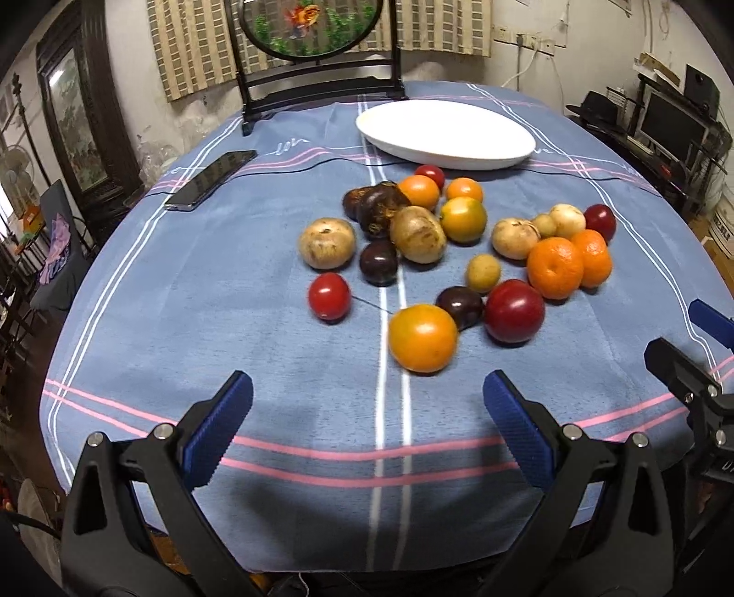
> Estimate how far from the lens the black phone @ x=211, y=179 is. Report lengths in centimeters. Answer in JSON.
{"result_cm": 33.5}
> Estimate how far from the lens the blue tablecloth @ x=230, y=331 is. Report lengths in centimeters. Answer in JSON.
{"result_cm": 18.4}
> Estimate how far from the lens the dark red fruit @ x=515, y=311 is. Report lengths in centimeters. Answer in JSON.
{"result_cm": 14.4}
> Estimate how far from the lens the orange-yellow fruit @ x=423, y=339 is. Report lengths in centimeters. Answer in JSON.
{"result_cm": 14.0}
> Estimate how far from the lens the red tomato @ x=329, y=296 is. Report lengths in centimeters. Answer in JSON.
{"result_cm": 17.4}
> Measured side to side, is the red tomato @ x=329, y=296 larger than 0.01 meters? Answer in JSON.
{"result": true}
